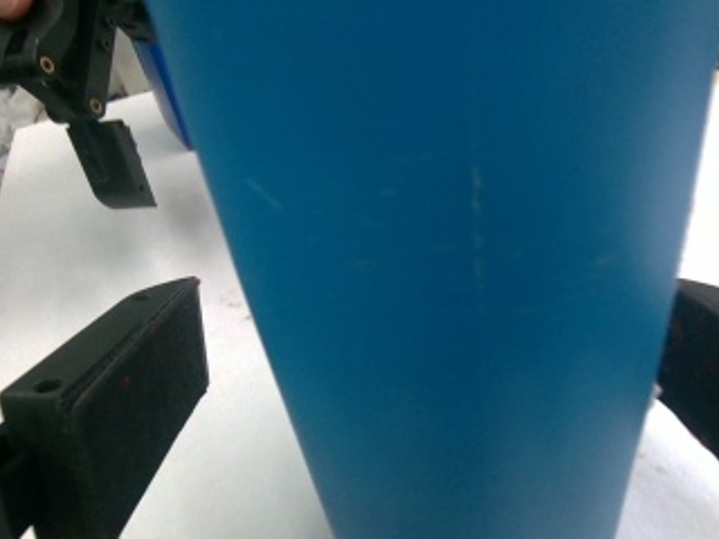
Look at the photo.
Operator: Check: the spot at x=708, y=162 nearer than 40 cm to camera? Format: JSON
Robot: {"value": true}
Operator: At what distance from the camera does the spot at x=252, y=457 appear? (in cm) Format: JSON
Robot: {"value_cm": 19.6}
Operator: How far is the spot at x=5, y=326 away from the spot at x=21, y=299? (in cm) Format: JSON
Robot: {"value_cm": 2.6}
Operator: What's the distance to the spot at x=142, y=113 from the camera position? (in cm) Format: JSON
Robot: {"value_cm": 59.6}
